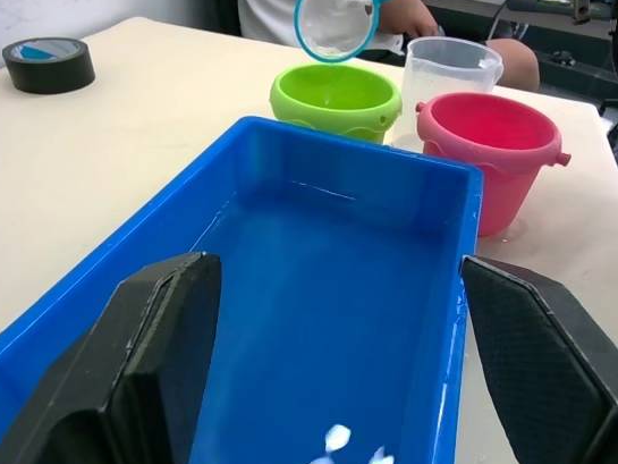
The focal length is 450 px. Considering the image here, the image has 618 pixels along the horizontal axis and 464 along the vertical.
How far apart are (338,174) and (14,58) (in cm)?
44.5

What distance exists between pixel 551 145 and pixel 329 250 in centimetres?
17.6

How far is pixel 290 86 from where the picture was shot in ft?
1.271

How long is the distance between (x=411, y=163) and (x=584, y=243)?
0.571ft

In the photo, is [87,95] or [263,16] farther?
[263,16]

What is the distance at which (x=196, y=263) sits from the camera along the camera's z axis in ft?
0.270

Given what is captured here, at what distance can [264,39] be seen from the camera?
0.977 m

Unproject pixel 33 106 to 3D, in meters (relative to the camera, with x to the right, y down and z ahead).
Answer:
(-0.310, -0.141, 0.511)

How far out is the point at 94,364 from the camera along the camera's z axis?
58mm

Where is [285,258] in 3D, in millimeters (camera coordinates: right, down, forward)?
(-17, 19, 314)

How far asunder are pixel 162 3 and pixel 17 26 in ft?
1.027

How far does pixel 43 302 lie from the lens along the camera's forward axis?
0.198 m

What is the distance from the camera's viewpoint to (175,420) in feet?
0.208

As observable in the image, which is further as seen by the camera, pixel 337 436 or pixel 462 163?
pixel 462 163

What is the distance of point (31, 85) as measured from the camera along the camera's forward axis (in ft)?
1.740

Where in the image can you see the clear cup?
(448, 67)

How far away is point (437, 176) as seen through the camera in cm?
30.7

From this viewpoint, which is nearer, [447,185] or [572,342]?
[572,342]
